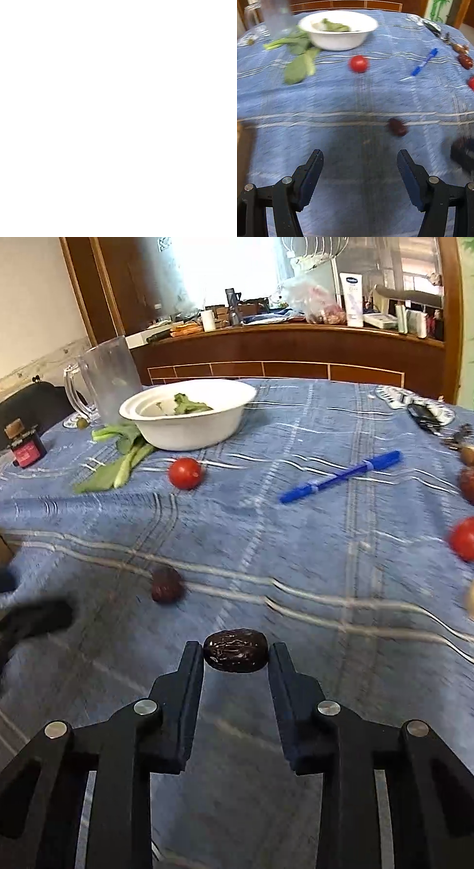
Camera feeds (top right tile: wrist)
<question>Tell me which of the spot at pixel 262,58 and the spot at pixel 395,111 is more distant from the lens. Answer in a sentence.</question>
<answer>I think the spot at pixel 262,58.</answer>
<question>So how far is the spot at pixel 336,22 from the spot at pixel 421,114? Measure in centimeters. Tell me briefly.</question>
<answer>Approximately 26.8 centimetres.</answer>
<question>How long would a straight line from the spot at pixel 466,124 to the spot at pixel 416,80 be? Measure in centimeters. Tell me briefly.</question>
<answer>Somewhere around 11.2 centimetres.</answer>
<question>how about the spot at pixel 416,80, is it farther than 41 centimetres from the camera
(yes/no)</question>
<answer>No.</answer>
<question>Which object, the spot at pixel 466,124 or the spot at pixel 336,22, has more distance to the camera? Answer in a sentence.</question>
<answer>The spot at pixel 336,22 is more distant.</answer>
